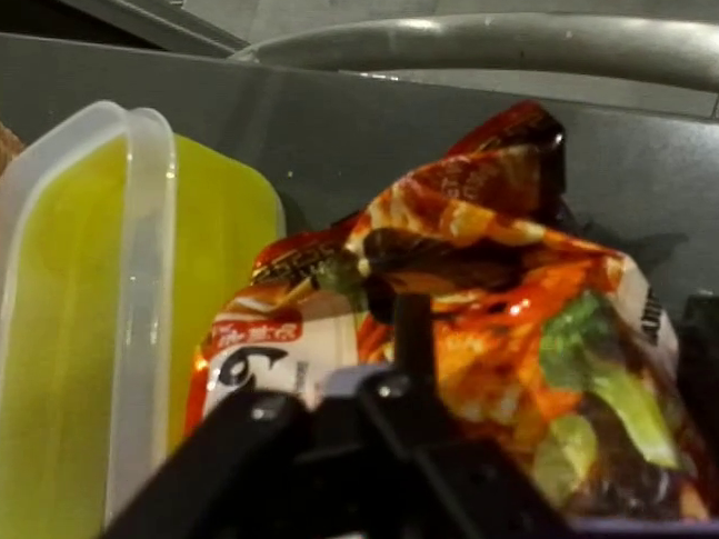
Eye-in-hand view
What's the camera depth reading for the spot at <703, 30> (cm)? Round it.
=> approximately 29 centimeters
I need to know which of the spot at <155, 245> and the spot at <403, 270> is farther from the camera.
=> the spot at <155, 245>
Tell which is farther away: the spot at <127, 121> or the spot at <510, 511>.
=> the spot at <127, 121>
For this image, determine the depth of the spot at <499, 337>. (in cm) Round it.
=> approximately 16 centimeters
Compute the depth of the spot at <93, 481> in camera coordinates. (in cm) Round it.
=> approximately 32 centimeters
If you measured straight from the spot at <155, 245> to the spot at <510, 511> with a ruler, what would you get (cm)? Round it.
=> approximately 18 centimeters
How distant is the spot at <93, 481> from the spot at <703, 30> (cm)? Round it.
=> approximately 28 centimeters
